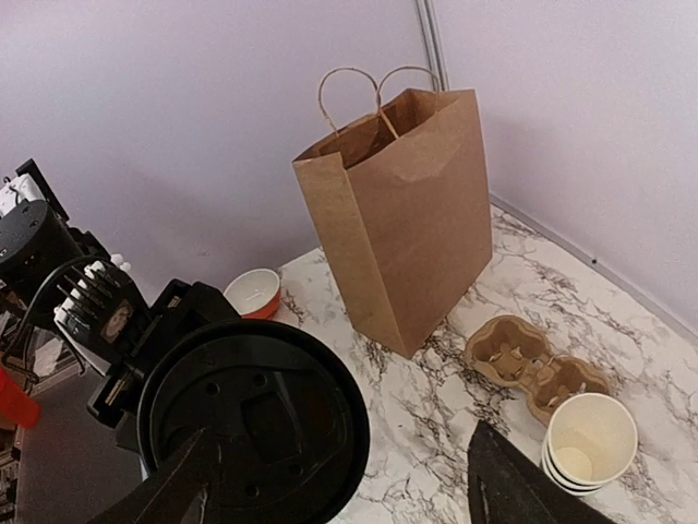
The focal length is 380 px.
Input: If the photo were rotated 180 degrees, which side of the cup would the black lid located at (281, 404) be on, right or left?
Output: right
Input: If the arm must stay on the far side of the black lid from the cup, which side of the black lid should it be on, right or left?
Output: left
